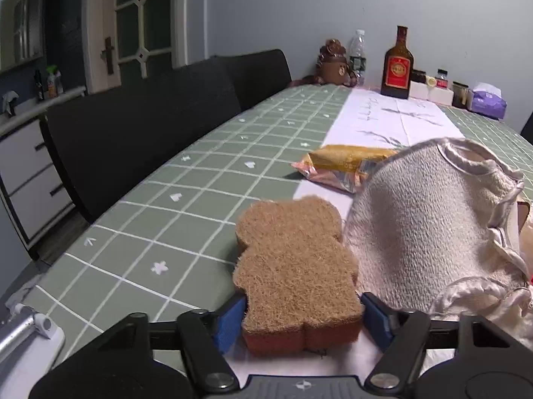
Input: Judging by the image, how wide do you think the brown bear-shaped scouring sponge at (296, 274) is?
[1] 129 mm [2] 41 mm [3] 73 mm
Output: 3
